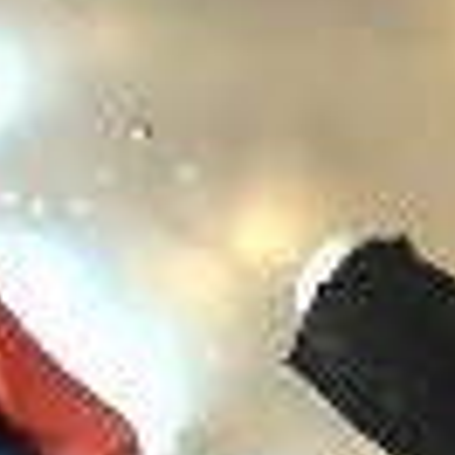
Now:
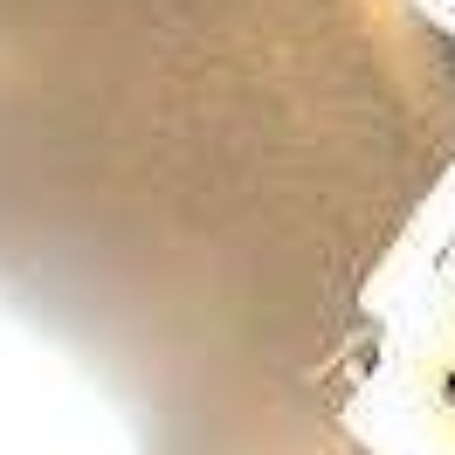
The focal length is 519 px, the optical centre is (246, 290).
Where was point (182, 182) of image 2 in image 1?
[442, 62]
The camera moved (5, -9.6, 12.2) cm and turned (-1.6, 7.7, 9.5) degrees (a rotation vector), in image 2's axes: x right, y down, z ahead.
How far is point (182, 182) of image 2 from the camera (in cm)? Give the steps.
In image 1: (442, 62)
Lens distortion: too large to triangulate
Depth by eye ≈ 9.0 cm
